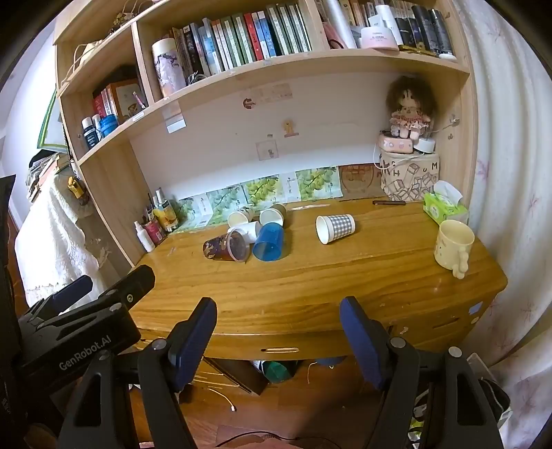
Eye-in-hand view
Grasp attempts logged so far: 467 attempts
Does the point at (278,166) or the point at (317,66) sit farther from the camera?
the point at (278,166)
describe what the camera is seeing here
A wrist or gripper camera view of a wooden desk with several cups lying on it, shelves of books and a doll above, and black gripper fingers in the foreground.
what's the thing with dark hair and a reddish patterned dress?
a doll
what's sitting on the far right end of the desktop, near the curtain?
It's a cream-coloured mug with a handle.
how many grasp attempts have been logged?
467 grasp attempts have been logged so far.
